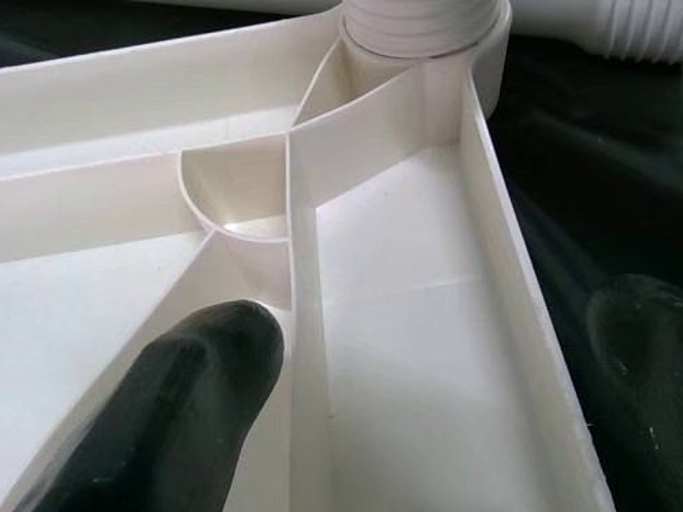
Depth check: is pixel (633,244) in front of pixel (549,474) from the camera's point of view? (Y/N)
N
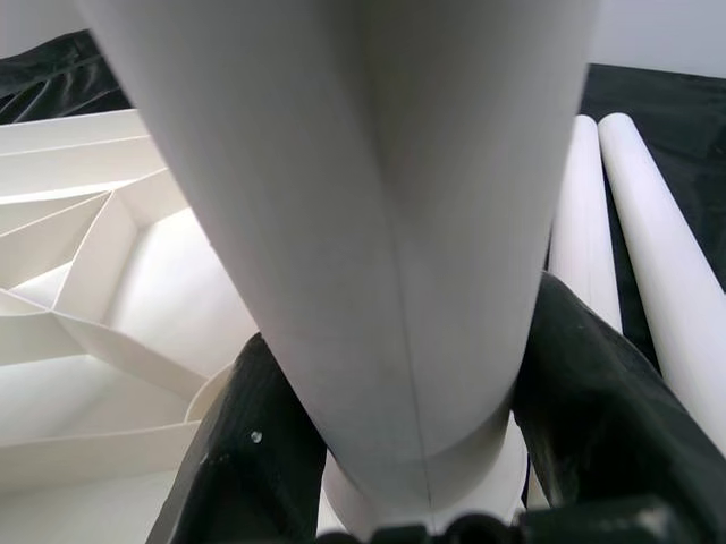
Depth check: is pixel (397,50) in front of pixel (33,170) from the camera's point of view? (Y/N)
Y
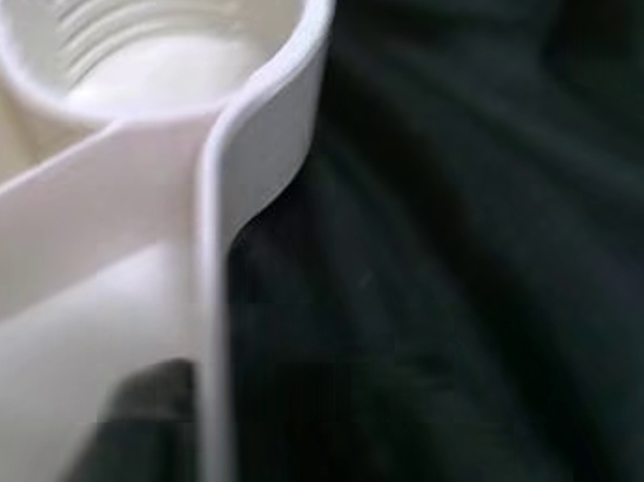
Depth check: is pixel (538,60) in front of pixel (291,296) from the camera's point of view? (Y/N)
N
